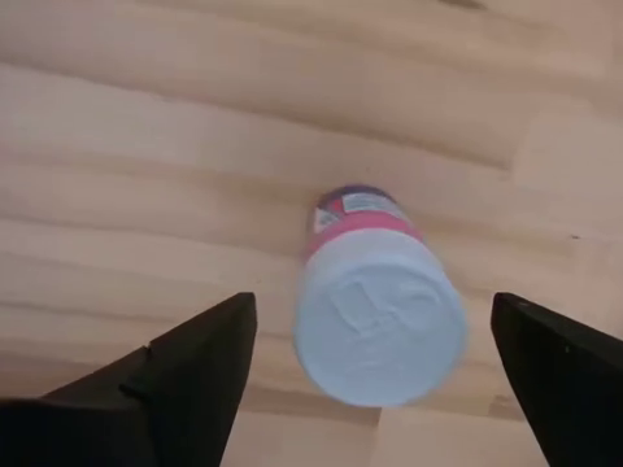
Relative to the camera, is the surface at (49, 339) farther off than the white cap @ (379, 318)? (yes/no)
Yes

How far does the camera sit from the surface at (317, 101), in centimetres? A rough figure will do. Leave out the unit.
16

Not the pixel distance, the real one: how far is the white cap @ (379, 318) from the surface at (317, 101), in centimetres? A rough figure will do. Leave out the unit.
10

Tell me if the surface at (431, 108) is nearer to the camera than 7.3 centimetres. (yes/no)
No

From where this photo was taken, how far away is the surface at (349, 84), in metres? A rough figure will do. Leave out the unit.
0.16

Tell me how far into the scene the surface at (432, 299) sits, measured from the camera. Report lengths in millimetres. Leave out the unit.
94

